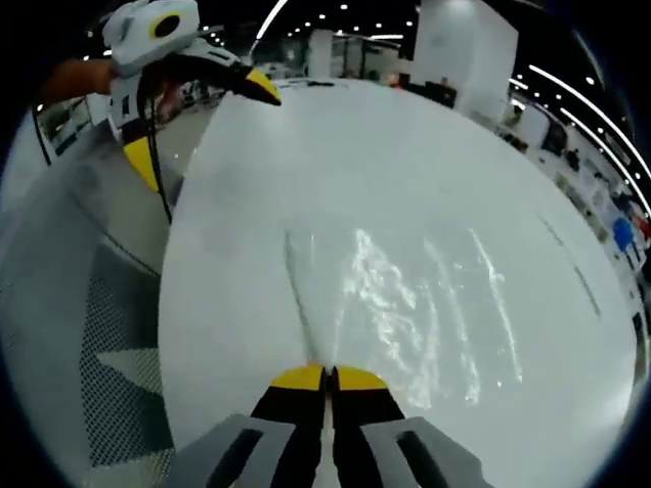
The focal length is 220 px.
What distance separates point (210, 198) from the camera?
0.22m

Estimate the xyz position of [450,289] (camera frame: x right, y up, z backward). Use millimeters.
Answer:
(106, -37, -159)

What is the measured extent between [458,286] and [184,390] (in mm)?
227

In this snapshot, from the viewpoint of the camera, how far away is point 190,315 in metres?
0.13

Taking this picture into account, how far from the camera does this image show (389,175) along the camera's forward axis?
10.59 inches

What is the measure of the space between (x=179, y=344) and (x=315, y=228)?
14.9cm

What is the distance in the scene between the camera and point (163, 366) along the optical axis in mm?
103

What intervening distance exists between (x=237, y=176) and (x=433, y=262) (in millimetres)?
245

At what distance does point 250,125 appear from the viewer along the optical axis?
403mm

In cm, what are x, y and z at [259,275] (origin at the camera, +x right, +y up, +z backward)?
(-5.1, -2.4, -15.9)

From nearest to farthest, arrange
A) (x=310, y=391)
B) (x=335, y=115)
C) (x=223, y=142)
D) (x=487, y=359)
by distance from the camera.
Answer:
(x=310, y=391) < (x=487, y=359) < (x=223, y=142) < (x=335, y=115)

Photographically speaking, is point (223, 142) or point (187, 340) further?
point (223, 142)

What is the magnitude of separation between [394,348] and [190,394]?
14.1cm

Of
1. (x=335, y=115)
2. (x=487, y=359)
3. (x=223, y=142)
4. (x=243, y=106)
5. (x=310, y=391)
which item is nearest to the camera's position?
(x=310, y=391)

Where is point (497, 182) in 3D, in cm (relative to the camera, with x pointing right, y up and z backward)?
(34.3, 13.1, -31.9)

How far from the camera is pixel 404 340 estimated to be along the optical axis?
13.0cm

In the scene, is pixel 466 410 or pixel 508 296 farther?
pixel 508 296

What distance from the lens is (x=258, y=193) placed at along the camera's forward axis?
8.98 inches

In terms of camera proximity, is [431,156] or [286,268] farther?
[431,156]

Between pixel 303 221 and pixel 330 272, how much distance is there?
0.06 metres

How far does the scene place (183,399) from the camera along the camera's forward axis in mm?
91

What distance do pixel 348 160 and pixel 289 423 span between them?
0.30 meters

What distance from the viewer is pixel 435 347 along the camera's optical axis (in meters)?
0.13
